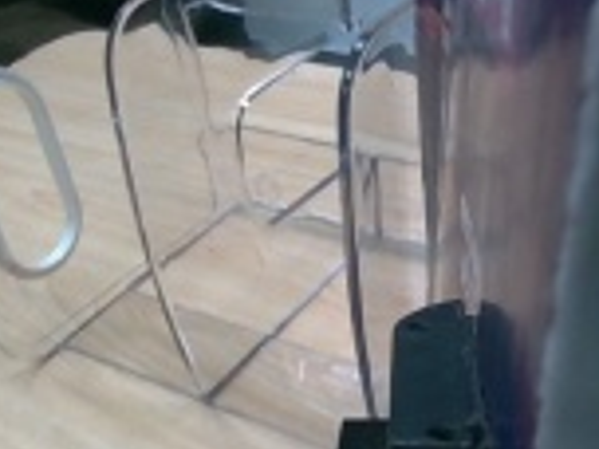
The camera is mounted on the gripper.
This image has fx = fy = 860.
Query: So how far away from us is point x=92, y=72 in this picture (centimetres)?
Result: 35.3 cm
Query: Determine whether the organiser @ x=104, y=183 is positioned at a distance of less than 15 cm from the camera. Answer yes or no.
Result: No
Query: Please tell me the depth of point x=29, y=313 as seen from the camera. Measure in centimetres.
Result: 35.1 cm
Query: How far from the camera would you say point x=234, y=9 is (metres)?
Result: 0.327 m
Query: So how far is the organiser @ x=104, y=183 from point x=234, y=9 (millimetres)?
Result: 93 mm
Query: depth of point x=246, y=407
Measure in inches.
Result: 12.4 in
